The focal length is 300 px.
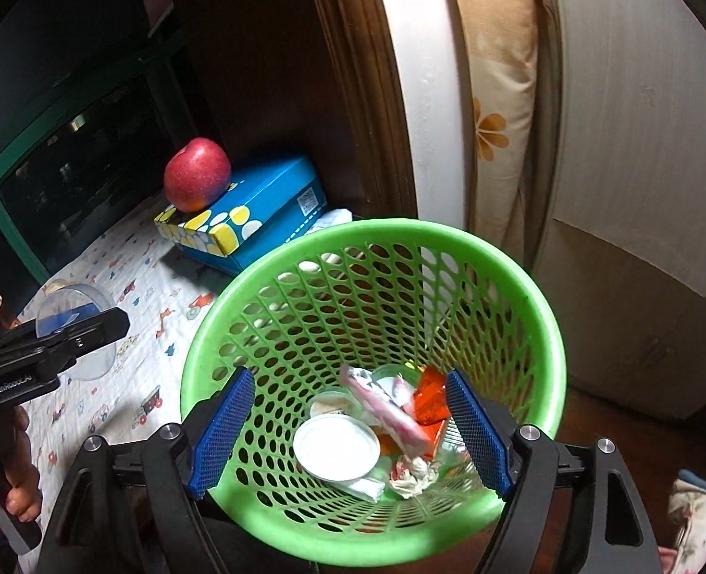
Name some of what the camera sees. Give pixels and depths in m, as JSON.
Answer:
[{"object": "printed tablecloth", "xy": [126, 290], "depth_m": 0.423}, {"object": "basket", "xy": [371, 233], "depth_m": 0.274}, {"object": "pink snack wrapper", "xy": [386, 411], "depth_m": 0.279}, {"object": "orange packet", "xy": [429, 396], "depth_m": 0.320}, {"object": "white round lid", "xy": [335, 446], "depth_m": 0.299}]

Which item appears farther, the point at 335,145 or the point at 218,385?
the point at 335,145

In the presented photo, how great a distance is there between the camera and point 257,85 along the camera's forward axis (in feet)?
0.993

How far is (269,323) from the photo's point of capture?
11.42 inches

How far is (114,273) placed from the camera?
1.622 ft

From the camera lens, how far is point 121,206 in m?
0.674

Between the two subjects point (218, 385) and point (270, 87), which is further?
point (270, 87)

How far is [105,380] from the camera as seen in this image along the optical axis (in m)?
0.289

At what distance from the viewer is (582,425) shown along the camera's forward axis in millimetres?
556

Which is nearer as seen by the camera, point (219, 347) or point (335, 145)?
point (219, 347)

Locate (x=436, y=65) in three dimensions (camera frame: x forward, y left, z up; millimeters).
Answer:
(372, -138, 364)

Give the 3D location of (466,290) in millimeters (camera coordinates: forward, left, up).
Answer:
(257, -104, -3)

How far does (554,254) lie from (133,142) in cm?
111.0

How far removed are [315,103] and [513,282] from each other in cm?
26.8

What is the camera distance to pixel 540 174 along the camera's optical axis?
57.0cm

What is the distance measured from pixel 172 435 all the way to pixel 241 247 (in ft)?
0.836

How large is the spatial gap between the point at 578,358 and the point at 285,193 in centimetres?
71.8

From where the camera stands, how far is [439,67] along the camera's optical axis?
380 mm
